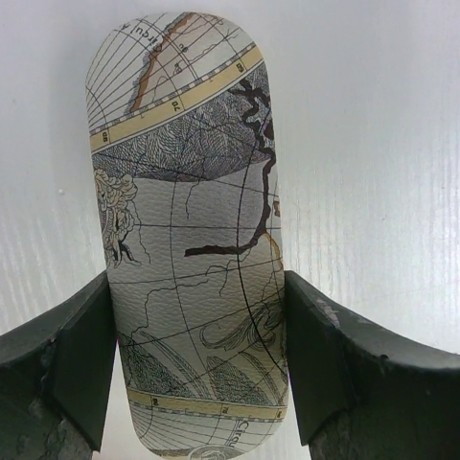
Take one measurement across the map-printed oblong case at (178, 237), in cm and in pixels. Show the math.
Actual size ≈ 5.7 cm
Edge pixels: (104, 245), (279, 228)
Apparent size = √((279 - 104)² + (245 - 228)²) = 176 px
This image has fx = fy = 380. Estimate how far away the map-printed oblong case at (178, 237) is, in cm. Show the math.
Depth = focal length · actual size / apparent size = 380 · 5.7 / 176 = 12.3 cm
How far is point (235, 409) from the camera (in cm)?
12.7
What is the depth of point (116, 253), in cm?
12.0
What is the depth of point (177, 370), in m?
0.124
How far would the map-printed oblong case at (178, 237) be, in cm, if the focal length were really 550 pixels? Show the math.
Depth = focal length · actual size / apparent size = 550 · 5.7 / 176 = 17.8 cm
